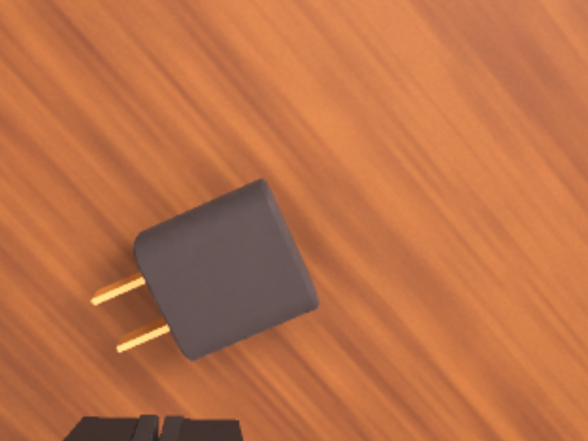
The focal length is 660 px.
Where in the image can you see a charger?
(219,274)

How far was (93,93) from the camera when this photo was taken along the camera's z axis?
0.150 metres

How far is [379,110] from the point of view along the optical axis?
0.155 metres

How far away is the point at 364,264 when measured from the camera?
16.4cm

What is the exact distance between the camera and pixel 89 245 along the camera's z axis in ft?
0.522

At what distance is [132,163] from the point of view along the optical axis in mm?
155

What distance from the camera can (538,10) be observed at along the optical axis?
0.152 m
